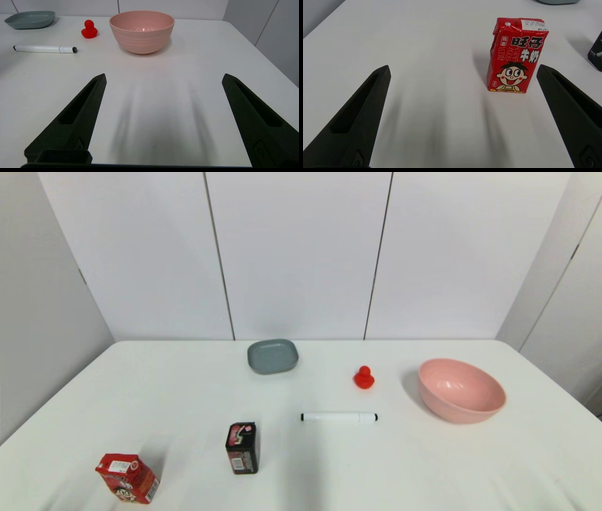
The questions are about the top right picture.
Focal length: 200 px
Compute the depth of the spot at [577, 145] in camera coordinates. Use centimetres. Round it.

8

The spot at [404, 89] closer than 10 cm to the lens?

No

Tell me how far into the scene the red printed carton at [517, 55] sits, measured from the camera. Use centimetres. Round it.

21

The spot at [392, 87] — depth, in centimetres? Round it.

25

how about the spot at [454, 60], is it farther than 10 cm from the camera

Yes

